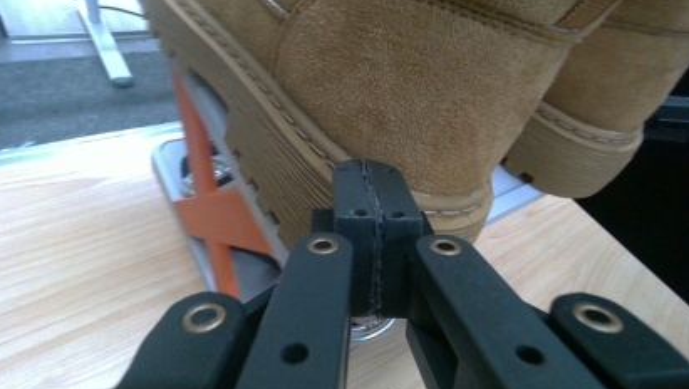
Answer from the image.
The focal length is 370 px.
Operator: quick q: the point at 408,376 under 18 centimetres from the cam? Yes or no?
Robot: no
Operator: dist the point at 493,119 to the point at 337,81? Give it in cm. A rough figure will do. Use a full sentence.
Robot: The distance from the point at 493,119 to the point at 337,81 is 6 centimetres.
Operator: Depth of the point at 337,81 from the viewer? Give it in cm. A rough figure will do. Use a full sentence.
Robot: Measured from the camera, the point at 337,81 is 13 centimetres away.
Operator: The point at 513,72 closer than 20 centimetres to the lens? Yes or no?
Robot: yes
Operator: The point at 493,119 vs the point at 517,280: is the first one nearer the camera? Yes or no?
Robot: yes
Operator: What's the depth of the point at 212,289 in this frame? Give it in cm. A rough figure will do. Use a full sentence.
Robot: The point at 212,289 has a depth from the camera of 28 centimetres.
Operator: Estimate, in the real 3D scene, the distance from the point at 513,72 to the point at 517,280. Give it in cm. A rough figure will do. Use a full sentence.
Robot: The real-world distance between the point at 513,72 and the point at 517,280 is approximately 36 centimetres.
